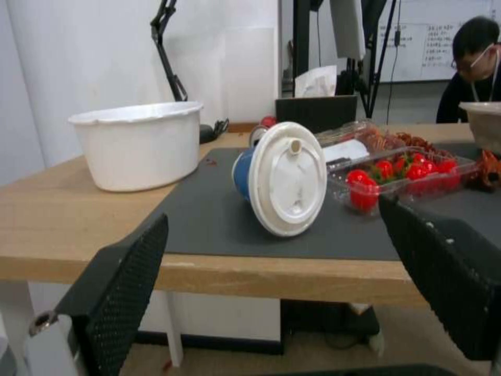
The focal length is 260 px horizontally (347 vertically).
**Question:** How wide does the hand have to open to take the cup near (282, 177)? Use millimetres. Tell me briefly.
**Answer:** The cup near (282, 177) has a width of 87 millimetres.

